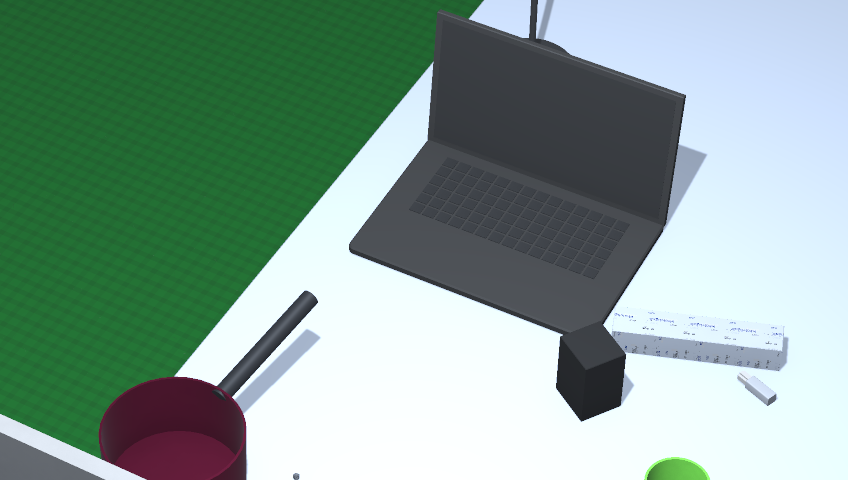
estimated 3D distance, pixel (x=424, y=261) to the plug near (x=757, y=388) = 1.5 ft.
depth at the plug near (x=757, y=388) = 10.7 ft.
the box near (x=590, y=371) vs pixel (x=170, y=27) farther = Pixel (x=170, y=27).
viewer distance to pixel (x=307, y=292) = 10.5 ft.
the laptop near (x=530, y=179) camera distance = 11.5 ft.
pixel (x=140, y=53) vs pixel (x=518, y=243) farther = Pixel (x=140, y=53).
